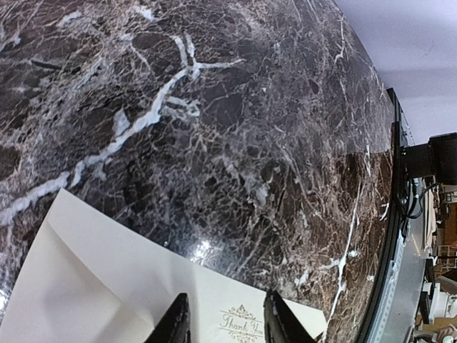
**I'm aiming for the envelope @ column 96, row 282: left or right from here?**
left

